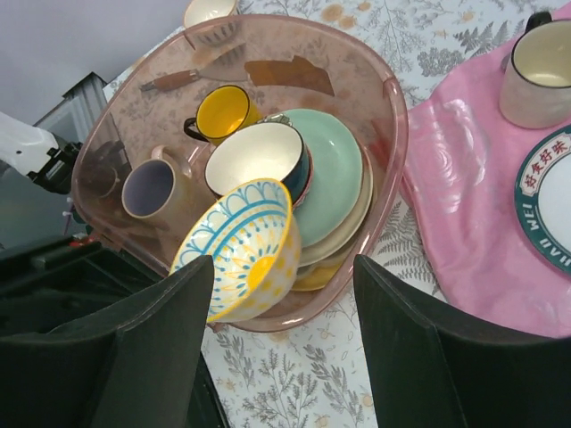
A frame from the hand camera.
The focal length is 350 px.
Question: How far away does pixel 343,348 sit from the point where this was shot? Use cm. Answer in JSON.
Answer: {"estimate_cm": 43.2}

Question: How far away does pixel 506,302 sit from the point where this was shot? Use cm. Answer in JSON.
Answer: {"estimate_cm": 37.7}

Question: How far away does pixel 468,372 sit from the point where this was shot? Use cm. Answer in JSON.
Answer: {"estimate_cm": 5.5}

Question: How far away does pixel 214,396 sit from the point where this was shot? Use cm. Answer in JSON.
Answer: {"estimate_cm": 46.9}

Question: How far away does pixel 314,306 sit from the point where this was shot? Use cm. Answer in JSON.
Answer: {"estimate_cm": 30.0}

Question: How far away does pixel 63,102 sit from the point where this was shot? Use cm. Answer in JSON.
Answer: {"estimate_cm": 80.9}

